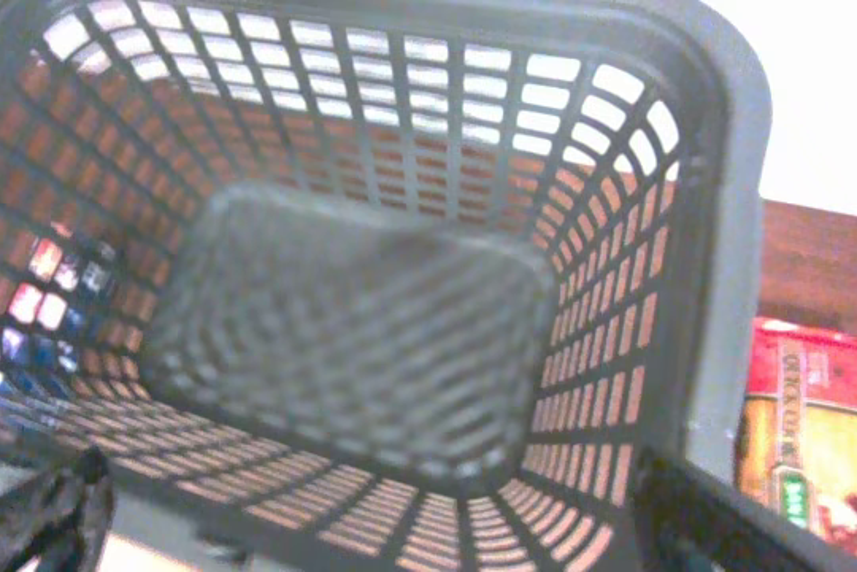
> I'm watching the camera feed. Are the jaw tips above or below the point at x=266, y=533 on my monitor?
above
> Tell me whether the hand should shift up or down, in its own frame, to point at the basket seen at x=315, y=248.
down
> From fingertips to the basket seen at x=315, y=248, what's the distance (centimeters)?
about 41.7 centimeters
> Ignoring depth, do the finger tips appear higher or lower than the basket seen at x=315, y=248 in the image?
lower
